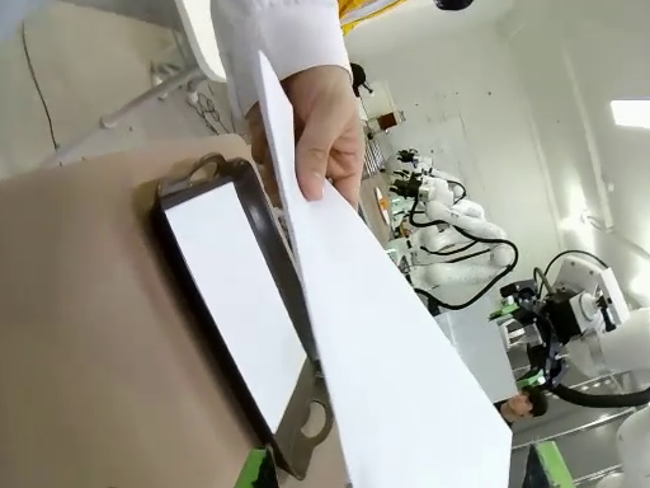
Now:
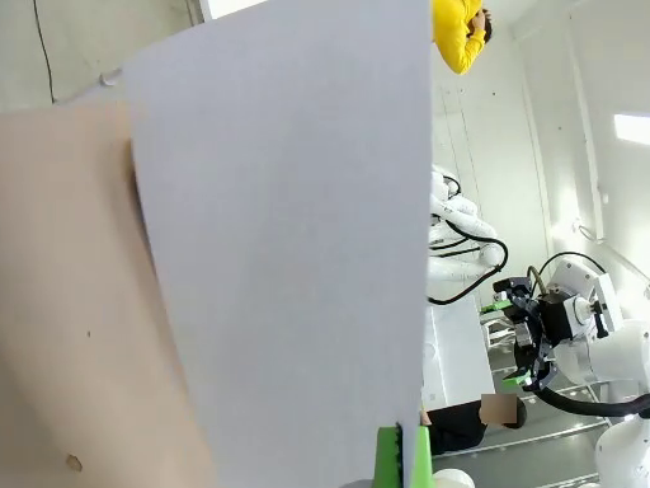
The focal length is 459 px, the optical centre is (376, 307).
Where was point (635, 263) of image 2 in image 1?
[646, 248]
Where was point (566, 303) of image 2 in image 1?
[572, 300]
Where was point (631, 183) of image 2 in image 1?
[634, 169]
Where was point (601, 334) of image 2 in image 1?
[609, 328]
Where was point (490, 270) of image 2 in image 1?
[502, 270]
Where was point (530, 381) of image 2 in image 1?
[543, 380]
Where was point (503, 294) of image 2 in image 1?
[510, 298]
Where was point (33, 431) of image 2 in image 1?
[77, 468]
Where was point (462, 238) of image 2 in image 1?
[472, 241]
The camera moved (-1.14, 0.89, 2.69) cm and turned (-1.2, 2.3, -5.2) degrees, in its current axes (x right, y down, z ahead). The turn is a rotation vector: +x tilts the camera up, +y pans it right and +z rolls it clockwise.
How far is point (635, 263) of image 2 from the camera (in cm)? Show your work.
Match in image 1: (646, 248)
Lens distortion: too large to triangulate
Estimated depth ≈ 312.8 cm
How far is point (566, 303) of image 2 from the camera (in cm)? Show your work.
Match in image 1: (572, 300)
Lens distortion: too large to triangulate
Estimated depth ≈ 58.3 cm
